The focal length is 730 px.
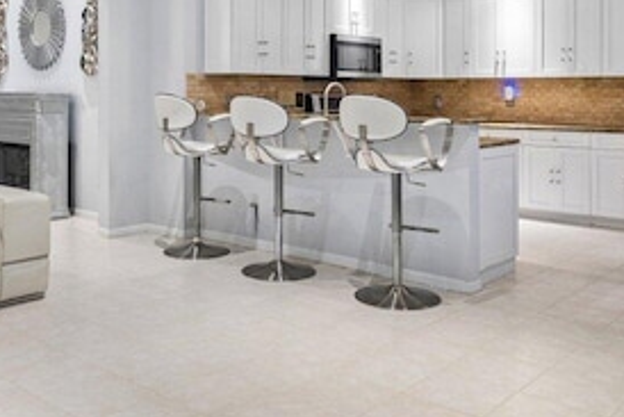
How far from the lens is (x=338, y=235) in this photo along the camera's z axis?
5.23 m

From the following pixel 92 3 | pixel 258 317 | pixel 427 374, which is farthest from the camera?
pixel 92 3

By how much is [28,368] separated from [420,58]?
5.78 m

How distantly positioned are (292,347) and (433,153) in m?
1.44

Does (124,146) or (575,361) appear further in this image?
(124,146)

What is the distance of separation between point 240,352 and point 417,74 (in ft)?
16.9

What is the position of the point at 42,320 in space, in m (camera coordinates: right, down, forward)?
(-1.44, 0.59, 3.88)

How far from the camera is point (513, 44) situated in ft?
24.6

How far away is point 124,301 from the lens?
13.9ft

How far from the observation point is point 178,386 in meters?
3.13

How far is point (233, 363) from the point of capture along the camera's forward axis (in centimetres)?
339

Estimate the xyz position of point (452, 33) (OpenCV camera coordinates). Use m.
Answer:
(1.50, -1.91, 7.90)

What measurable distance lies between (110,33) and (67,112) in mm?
1087

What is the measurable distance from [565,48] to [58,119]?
4868mm

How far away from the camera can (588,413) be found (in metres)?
3.03

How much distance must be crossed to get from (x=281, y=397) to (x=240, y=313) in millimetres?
1108

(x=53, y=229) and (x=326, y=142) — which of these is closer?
(x=326, y=142)

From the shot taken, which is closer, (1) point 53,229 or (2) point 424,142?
(2) point 424,142

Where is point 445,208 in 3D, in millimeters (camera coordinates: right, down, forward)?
(813, -16, 4682)

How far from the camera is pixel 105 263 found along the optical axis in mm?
5108

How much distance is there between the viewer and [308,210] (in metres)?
5.36

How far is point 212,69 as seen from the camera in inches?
232

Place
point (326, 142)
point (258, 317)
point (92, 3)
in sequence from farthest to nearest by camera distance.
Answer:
point (92, 3) → point (326, 142) → point (258, 317)
